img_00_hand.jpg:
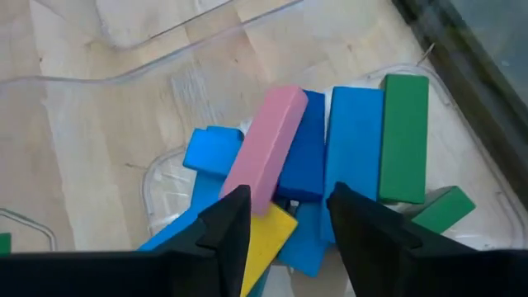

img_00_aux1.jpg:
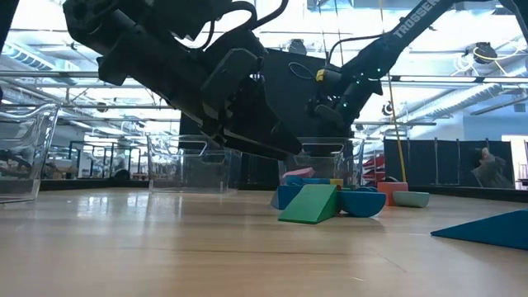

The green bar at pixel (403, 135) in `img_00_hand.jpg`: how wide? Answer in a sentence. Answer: To grasp the green bar at pixel (403, 135) in `img_00_hand.jpg`, the gripper must open about 0.025 meters.
